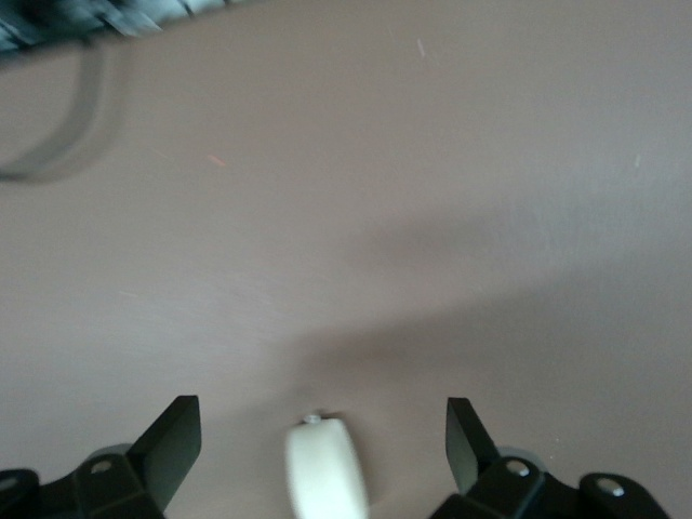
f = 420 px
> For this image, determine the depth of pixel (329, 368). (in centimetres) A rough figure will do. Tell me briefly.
The range from the camera to pixel (329, 368) is 27 cm.
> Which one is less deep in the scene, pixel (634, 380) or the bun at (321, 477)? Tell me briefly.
Of pixel (634, 380) and the bun at (321, 477), the camera is closer to the bun at (321, 477).
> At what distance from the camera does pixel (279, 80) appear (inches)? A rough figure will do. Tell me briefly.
Pixel (279, 80) sits 11 in from the camera.
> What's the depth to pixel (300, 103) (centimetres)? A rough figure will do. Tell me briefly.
Measured from the camera, pixel (300, 103) is 28 cm away.
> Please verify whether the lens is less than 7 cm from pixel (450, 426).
no
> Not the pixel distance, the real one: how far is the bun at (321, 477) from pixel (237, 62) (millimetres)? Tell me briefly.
The distance separating the bun at (321, 477) and pixel (237, 62) is roughly 266 mm.
